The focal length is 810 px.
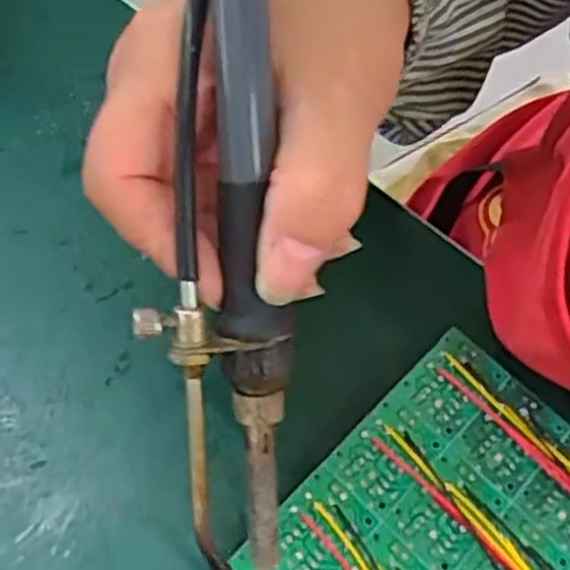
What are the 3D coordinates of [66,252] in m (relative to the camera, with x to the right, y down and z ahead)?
(-0.086, -0.013, 0.309)

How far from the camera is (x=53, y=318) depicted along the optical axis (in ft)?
0.965

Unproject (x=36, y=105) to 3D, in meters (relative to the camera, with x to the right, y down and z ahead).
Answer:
(-0.106, -0.076, 0.333)

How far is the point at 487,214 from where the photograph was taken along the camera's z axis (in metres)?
0.409

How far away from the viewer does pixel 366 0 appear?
0.216 metres

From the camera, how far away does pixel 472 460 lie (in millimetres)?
278

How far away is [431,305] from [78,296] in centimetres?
13.9

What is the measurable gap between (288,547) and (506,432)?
8.5cm

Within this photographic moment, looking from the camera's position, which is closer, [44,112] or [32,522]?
[32,522]

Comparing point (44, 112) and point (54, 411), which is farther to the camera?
point (44, 112)

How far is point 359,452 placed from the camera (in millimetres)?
274

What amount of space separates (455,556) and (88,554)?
11.8 cm

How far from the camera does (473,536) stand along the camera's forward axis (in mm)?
267

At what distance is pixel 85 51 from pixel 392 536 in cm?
23.4

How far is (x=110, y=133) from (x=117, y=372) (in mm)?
123

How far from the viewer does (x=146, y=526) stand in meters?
0.269

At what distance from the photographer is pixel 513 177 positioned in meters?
0.368

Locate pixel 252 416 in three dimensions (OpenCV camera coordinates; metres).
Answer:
(-0.009, 0.034, 0.211)

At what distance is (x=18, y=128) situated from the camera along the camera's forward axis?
0.328 metres

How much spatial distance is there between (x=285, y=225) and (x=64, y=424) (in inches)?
5.29
